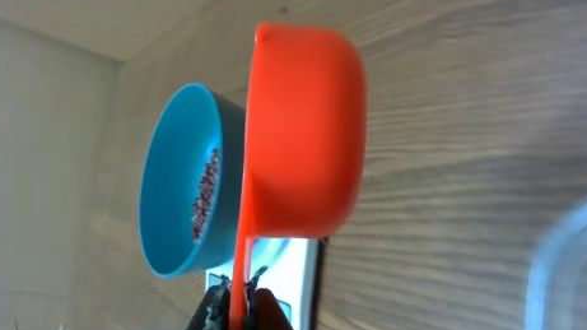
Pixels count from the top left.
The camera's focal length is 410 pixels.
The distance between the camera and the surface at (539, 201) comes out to 22.9 centimetres.
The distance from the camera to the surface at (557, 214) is 22.2 centimetres.
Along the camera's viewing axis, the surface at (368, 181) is 31.9 centimetres out.
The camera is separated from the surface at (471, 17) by 27.9 centimetres.
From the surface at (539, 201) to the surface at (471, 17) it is 12.6 centimetres.
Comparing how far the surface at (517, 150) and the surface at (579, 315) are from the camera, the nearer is the surface at (579, 315).
